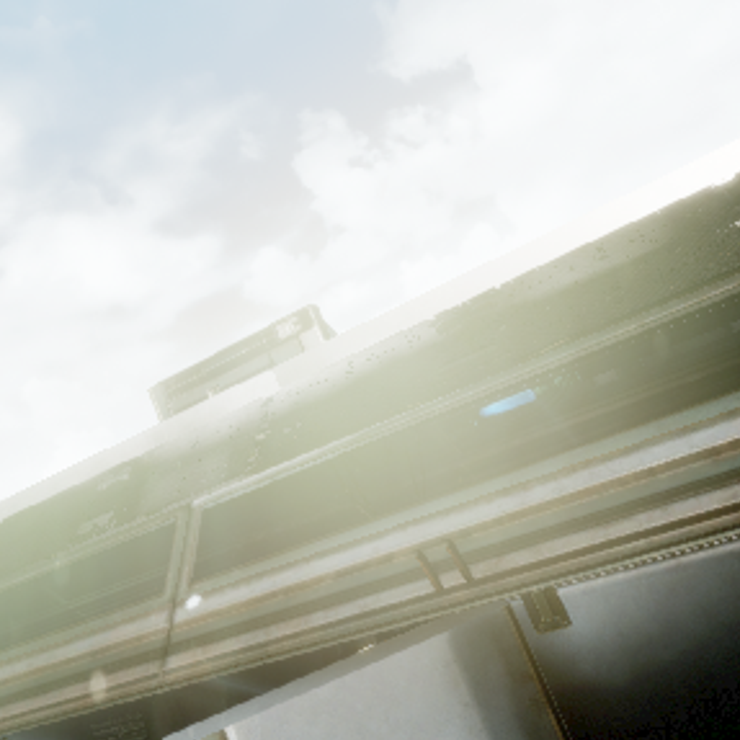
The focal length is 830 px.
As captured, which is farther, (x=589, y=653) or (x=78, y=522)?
(x=78, y=522)

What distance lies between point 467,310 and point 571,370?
153 inches

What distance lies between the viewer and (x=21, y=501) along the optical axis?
8444 millimetres

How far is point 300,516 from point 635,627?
8.53 meters

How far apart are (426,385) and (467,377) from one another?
32cm

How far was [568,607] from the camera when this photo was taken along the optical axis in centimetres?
360

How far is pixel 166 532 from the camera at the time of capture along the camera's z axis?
12.0 meters

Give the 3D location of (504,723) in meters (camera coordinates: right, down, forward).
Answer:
(0.49, 1.41, 3.48)

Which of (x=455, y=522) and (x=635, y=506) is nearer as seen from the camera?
(x=635, y=506)

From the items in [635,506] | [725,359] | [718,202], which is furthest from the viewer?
[725,359]

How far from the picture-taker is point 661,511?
146 inches

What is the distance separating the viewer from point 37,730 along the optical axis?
15588mm

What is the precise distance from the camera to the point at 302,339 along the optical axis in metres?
10.1

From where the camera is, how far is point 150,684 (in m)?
4.52

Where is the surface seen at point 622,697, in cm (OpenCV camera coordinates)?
(95, 130, 355)

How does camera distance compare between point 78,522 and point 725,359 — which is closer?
point 78,522

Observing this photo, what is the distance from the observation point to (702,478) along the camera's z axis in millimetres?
3707

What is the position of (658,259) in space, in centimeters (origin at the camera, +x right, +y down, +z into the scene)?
(173, -69, 563)

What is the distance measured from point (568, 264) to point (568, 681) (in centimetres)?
327

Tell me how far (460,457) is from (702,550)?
752 cm

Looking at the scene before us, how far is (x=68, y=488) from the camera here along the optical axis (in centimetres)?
794

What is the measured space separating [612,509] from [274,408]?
3.56 meters

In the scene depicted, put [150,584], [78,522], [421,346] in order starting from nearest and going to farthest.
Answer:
1. [421,346]
2. [78,522]
3. [150,584]
